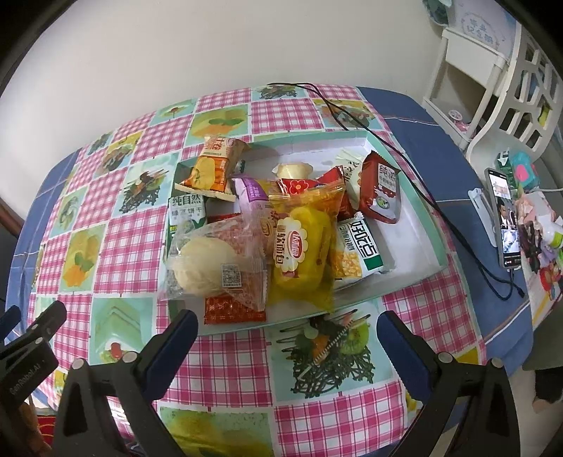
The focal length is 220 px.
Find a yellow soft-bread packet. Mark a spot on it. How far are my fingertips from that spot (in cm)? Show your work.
Where the fingertips would meet: at (287, 307), depth ≈ 12.9 cm
Yellow soft-bread packet: at (305, 226), depth ≈ 16.7 cm
Forward = object depth - fingertip depth = 16.7 - 12.9 = 3.8 cm
Right of the fingertips ≈ 1.5 cm
Down from the fingertips ≈ -5.3 cm
Straight-line distance = √(forward² + right² + down²) = √(3.8² + 1.5² + (-5.3)²) = 6.7 cm
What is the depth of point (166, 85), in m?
0.353
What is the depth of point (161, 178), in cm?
29.2
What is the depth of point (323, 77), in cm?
40.7
